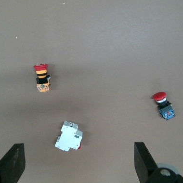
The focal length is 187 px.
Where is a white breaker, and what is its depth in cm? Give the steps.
Position in the image: (69, 137)
Endpoints: (65, 151), (75, 124)
Apparent span = sqrt((75 - 65)^2 + (151 - 124)^2) = 29 px
Real span ≈ 8.5 cm
Distance from the camera = focal length * real span / apparent span = 187 * 8.5 / 29 = 54.8 cm
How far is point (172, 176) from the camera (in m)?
0.100
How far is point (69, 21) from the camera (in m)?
0.530
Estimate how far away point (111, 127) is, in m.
0.579
